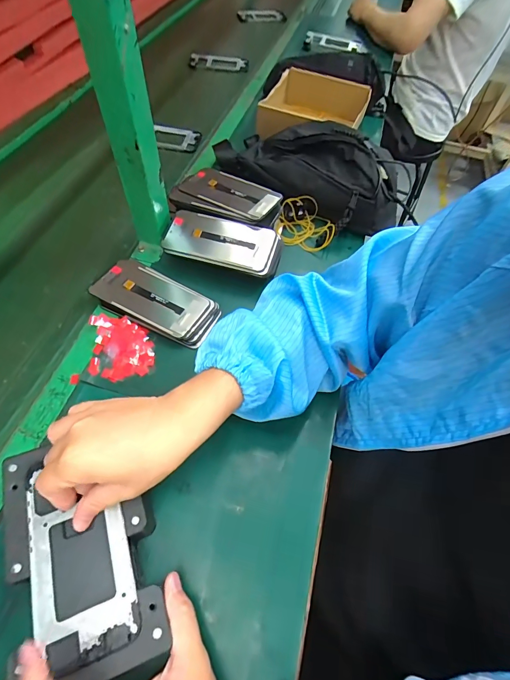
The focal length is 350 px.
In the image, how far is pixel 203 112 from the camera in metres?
1.066

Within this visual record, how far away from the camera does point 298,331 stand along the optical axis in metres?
0.354

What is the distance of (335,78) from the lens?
0.744m

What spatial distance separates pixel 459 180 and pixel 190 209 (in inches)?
91.26

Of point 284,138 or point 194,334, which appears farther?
point 284,138

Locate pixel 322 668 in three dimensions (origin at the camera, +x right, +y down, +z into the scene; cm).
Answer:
(7.7, 38.0, 40.0)

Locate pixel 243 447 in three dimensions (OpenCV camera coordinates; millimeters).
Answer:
(-13, 120, 386)

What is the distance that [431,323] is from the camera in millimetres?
275

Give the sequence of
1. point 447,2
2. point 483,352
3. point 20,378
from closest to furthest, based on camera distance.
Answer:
point 483,352 < point 20,378 < point 447,2

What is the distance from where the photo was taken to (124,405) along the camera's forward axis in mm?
297

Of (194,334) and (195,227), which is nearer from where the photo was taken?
(194,334)

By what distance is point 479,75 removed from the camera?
1234 mm

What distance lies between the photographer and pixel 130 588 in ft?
0.912

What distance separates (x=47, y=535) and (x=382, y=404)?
32.2cm

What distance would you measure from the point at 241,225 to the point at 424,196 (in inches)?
78.29

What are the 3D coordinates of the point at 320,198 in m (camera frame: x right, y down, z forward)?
(0.108, -0.235, 0.576)

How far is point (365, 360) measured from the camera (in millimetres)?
374

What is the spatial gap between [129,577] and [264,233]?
1.412ft

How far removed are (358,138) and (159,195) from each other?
327 mm

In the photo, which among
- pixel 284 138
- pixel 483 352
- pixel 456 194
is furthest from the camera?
pixel 456 194

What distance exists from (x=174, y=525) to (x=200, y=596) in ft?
0.212

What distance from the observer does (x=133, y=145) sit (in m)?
0.408

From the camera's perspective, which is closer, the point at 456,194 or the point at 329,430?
the point at 329,430
